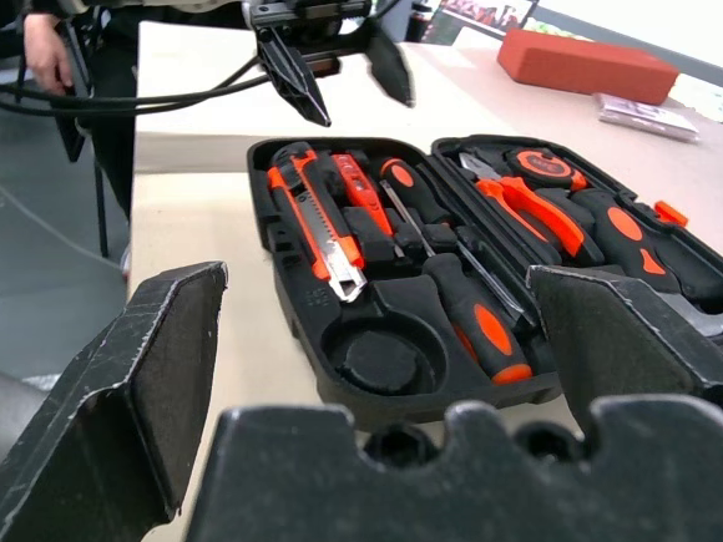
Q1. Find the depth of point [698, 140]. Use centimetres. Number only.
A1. 62.7

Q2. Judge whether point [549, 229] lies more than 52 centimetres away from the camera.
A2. No

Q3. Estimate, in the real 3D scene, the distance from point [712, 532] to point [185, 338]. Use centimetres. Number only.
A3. 6.5

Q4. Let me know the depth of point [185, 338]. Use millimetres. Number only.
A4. 74

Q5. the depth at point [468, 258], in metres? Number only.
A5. 0.295

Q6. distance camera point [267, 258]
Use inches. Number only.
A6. 11.8

